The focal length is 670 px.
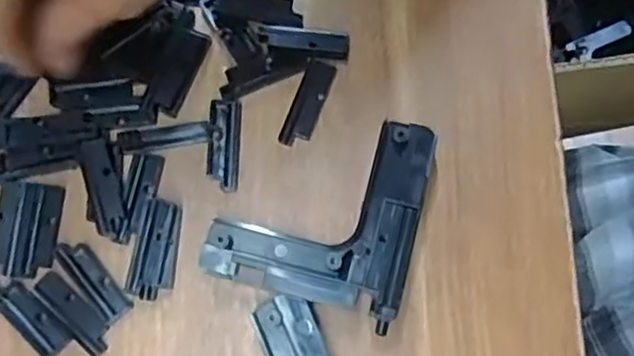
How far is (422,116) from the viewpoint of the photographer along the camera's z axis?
26.6cm

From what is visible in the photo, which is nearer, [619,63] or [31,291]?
[31,291]

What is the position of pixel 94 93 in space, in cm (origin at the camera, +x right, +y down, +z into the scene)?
(-8.9, -3.4, 26.8)

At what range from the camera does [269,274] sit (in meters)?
0.24

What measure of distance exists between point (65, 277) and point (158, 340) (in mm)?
42

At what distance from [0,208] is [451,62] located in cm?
18.5

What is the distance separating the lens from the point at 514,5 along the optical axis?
0.27m

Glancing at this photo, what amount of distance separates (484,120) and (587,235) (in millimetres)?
197

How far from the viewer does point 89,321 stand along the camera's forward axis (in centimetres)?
25.0

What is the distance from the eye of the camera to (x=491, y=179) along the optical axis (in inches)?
10.23

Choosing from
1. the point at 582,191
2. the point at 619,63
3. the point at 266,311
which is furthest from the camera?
the point at 619,63

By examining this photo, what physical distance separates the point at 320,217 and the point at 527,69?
0.331ft

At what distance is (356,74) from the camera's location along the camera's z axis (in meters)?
0.27

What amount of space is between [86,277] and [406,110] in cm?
13.9

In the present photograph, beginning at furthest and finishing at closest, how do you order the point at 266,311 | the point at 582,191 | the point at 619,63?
the point at 619,63, the point at 582,191, the point at 266,311

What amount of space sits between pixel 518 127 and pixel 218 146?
117mm

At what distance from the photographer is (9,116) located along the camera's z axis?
0.26m

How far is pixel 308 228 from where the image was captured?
10.24 inches

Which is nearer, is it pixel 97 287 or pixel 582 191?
pixel 97 287

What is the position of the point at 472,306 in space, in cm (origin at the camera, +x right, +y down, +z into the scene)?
(5.8, 4.8, 25.3)

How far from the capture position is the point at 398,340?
25.1 centimetres

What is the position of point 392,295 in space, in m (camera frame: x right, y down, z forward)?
(0.027, 0.042, 0.241)
